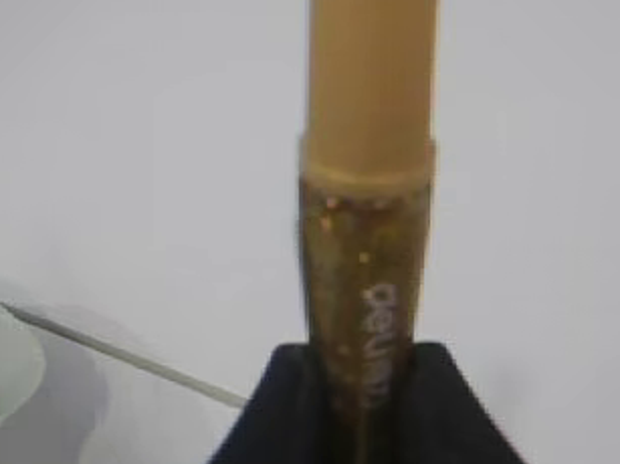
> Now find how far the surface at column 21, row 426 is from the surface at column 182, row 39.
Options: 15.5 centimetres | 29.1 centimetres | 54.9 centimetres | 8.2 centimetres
29.1 centimetres
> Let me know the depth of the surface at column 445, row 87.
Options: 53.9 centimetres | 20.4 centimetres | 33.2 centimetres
53.9 centimetres
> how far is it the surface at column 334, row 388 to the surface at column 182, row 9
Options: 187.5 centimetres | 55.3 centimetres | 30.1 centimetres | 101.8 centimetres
55.3 centimetres
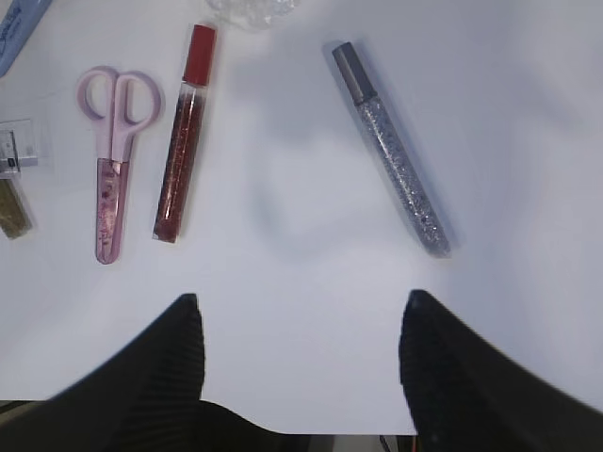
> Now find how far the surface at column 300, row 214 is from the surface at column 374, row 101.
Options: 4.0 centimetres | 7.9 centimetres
7.9 centimetres
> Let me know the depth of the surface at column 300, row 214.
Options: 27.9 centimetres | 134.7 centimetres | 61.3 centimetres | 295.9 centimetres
27.9 centimetres
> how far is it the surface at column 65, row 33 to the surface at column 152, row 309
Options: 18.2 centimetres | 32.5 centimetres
18.2 centimetres
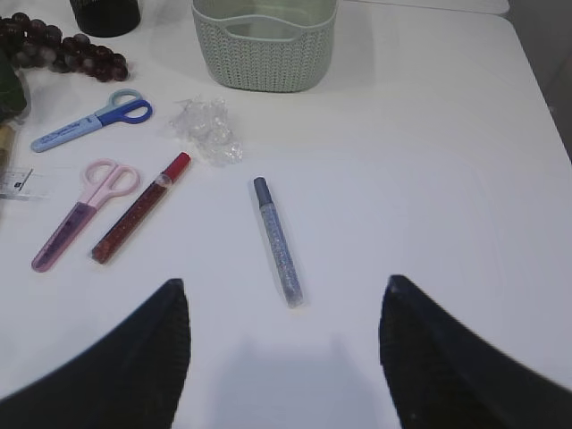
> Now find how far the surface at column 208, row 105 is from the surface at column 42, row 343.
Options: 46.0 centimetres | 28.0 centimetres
28.0 centimetres
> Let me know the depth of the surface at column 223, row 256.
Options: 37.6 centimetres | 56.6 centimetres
37.6 centimetres
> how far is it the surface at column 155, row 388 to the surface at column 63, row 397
2.6 centimetres
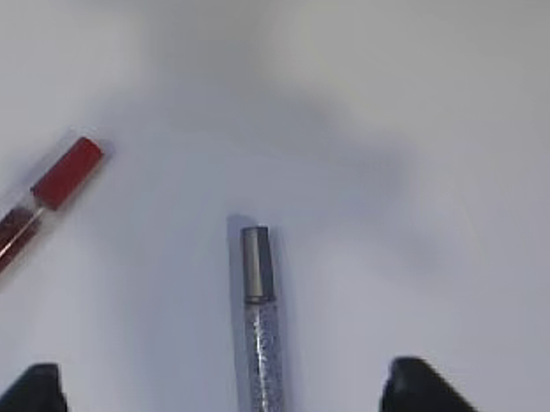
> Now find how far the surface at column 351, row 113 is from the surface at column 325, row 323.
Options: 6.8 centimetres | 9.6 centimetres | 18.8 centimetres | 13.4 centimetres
9.6 centimetres
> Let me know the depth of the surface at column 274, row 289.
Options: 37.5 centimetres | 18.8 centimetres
37.5 centimetres
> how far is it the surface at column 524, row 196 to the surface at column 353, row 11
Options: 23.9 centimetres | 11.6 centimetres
11.6 centimetres
